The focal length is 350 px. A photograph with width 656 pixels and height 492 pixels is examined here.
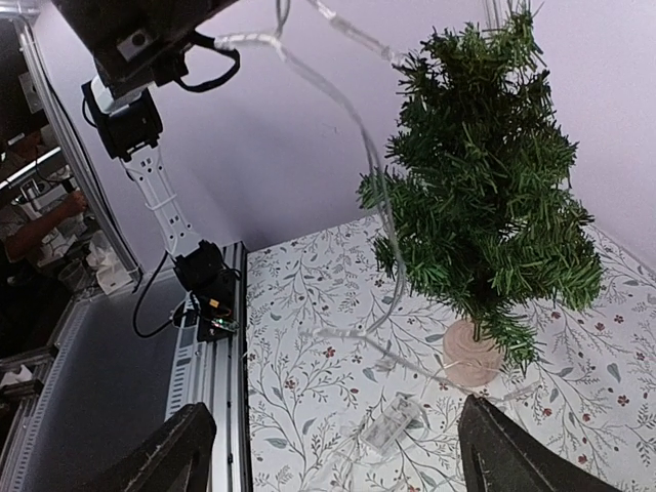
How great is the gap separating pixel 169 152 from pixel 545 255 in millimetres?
730

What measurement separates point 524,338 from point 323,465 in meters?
0.28

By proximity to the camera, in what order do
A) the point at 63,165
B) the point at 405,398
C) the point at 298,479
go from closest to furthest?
1. the point at 298,479
2. the point at 405,398
3. the point at 63,165

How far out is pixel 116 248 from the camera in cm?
77.4

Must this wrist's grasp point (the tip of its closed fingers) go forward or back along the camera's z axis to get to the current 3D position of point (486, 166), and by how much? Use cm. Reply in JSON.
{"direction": "forward", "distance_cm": 12.0}

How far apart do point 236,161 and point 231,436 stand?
55.9cm

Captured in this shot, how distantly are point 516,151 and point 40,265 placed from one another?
1.55 metres

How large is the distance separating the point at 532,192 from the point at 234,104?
0.64 m

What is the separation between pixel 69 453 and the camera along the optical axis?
40.9cm

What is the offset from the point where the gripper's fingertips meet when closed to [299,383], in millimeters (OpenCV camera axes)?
(-44, 149, 381)

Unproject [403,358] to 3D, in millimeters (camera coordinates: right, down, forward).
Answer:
(105, 162, 469)

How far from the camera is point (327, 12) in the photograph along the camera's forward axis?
612 millimetres

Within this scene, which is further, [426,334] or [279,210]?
[279,210]

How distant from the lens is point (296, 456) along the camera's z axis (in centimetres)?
37.8

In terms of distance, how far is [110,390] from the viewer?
20.57 inches

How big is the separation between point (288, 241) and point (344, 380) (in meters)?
0.41

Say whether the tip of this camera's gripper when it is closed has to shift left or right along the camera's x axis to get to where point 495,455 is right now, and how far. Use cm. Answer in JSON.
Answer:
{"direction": "right", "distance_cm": 3.9}

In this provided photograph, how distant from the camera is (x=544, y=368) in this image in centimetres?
38.3

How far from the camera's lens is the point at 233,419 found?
441mm

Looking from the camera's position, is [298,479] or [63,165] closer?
[298,479]

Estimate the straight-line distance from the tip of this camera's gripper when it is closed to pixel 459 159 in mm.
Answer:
180

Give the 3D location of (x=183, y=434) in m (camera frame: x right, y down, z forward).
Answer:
(-0.037, 0.049, 0.075)

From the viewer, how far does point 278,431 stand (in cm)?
41.5

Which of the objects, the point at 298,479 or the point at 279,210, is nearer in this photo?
the point at 298,479

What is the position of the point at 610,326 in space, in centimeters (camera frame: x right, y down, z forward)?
(41.6, 12.2, 39.1)

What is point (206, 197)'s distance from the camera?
2.542ft

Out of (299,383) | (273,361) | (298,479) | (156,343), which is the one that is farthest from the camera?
(156,343)
